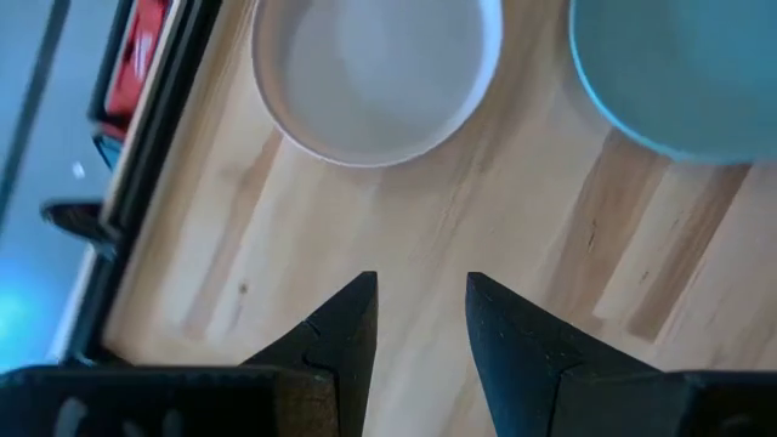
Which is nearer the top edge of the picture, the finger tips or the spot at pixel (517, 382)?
the finger tips

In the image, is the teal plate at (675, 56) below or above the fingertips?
above

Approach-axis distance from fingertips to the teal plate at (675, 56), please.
183 millimetres

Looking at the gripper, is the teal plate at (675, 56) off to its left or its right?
right

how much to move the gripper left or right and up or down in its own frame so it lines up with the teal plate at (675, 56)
right: 177 millimetres, then up: 70 millimetres

